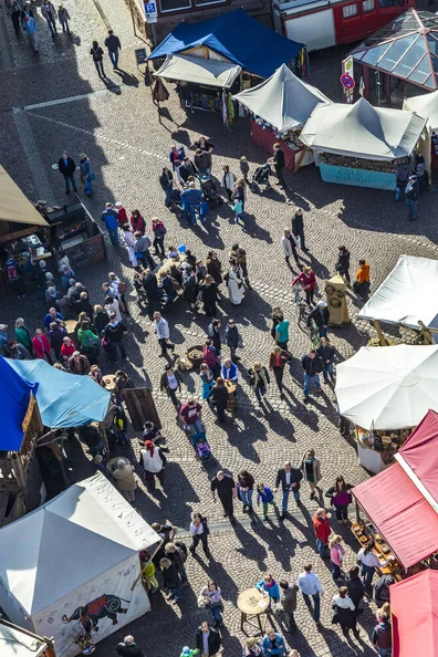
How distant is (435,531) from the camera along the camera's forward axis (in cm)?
2146

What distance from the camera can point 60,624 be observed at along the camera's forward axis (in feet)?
68.6

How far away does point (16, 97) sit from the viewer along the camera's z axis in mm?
40431

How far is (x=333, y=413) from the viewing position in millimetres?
26362

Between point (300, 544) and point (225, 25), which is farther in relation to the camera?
point (225, 25)

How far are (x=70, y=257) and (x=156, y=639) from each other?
12987 millimetres

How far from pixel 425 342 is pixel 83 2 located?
87.8ft

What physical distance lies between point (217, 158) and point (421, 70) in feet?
22.3

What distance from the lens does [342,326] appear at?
28706 millimetres

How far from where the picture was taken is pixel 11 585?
20887 mm

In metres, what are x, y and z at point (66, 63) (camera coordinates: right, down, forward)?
(-5.58, -9.72, 42.46)

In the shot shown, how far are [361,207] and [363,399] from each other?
10256 millimetres

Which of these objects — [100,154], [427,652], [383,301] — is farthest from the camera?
[100,154]

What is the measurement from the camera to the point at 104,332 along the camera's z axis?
1091 inches

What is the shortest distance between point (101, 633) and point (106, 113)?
71.9 ft

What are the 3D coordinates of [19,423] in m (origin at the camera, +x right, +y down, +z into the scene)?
(-4.08, 1.93, 23.65)

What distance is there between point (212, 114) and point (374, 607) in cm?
2105

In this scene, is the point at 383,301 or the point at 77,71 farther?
the point at 77,71

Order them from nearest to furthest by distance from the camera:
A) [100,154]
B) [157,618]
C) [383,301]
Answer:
[157,618], [383,301], [100,154]

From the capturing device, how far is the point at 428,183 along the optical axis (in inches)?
1320

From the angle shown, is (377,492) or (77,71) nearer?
(377,492)

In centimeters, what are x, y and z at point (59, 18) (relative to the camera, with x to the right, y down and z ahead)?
(-608, -1181, 4406)

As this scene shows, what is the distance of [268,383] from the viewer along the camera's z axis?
27.2 meters
